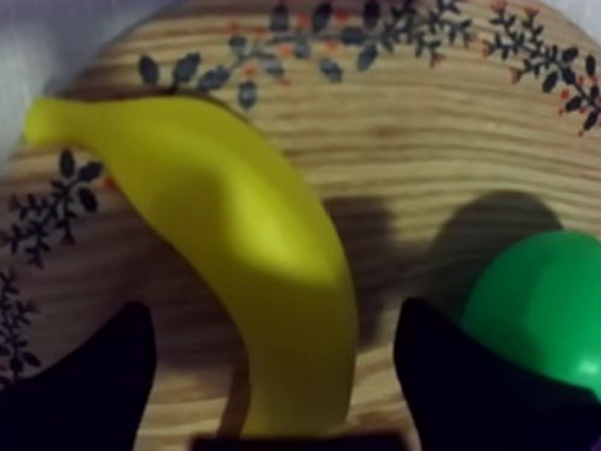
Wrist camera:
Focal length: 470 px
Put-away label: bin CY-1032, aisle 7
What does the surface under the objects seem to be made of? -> It looks like wood, or something printed with a wood grain.
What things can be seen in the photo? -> A banana, a shiny green rounded object, a patterned wood-grain board and dark gripper parts
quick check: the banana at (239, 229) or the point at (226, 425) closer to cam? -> The banana at (239, 229).
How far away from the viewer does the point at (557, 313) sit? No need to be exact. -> 116 millimeters.
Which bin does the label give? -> CY-1032
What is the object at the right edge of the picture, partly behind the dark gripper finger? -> A shiny green rounded object
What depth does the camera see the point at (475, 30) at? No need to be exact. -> 130 millimeters.
